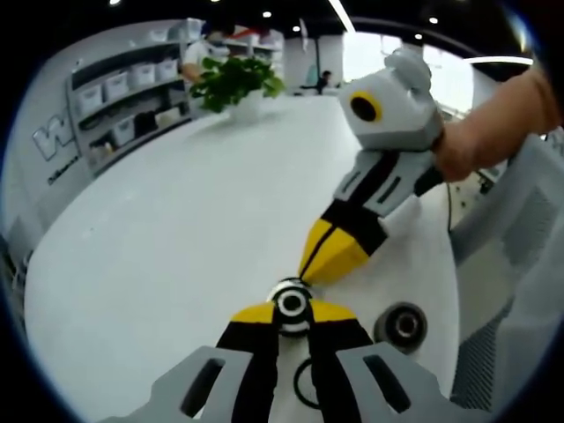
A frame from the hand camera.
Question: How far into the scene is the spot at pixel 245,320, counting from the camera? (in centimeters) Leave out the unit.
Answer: 8

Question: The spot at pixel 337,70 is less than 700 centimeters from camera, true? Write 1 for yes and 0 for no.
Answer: 1

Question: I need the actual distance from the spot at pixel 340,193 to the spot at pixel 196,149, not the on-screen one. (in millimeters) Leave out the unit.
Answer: 474

